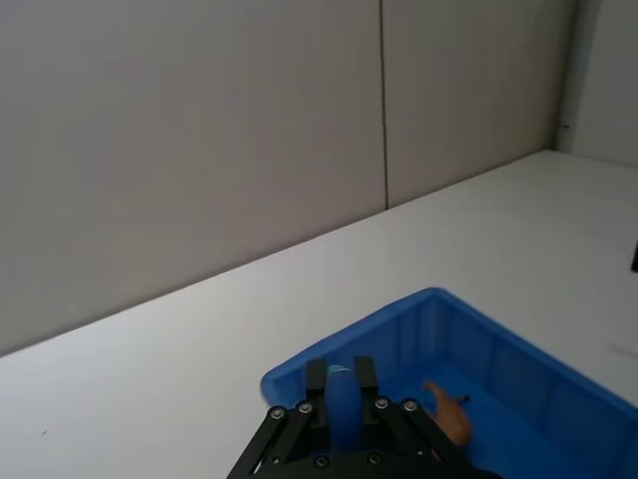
Q1. How far into the scene is the point at (27,171), counting from the camera, in cm? Round it. Just the number.
A1. 37

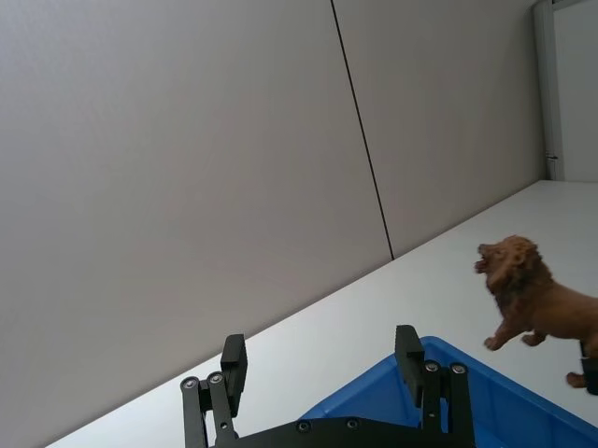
Q2. How far into the scene is the point at (37,305), counting from the camera, in cm? Round it. Just the number.
A2. 41

